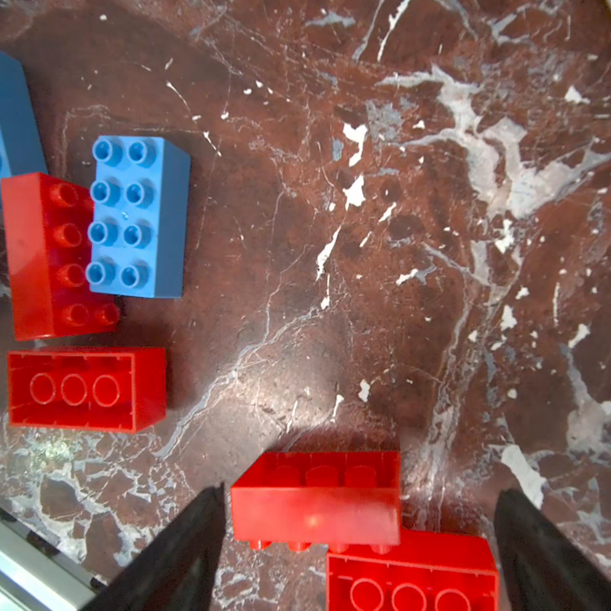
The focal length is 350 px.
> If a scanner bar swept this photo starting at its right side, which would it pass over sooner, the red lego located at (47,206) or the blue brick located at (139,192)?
The blue brick
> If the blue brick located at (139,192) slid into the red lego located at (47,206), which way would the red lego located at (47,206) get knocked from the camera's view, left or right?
Left
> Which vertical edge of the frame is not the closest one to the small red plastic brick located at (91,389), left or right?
Right
